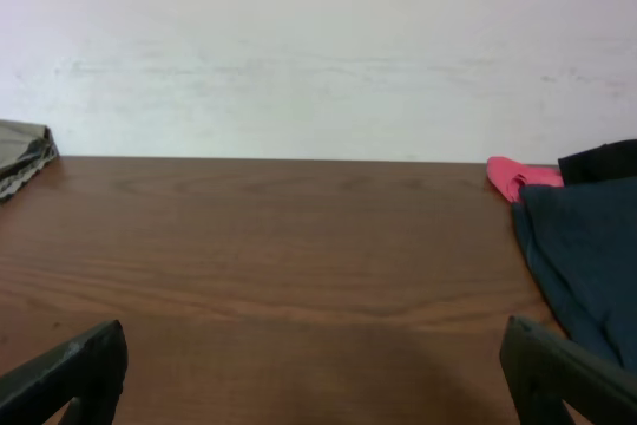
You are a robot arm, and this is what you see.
The fingertips would come level with the navy cloth at (x=603, y=234) after a forward move of 28.0 centimeters.
With the gripper as reference, the navy cloth at (x=603, y=234) sits to the right.
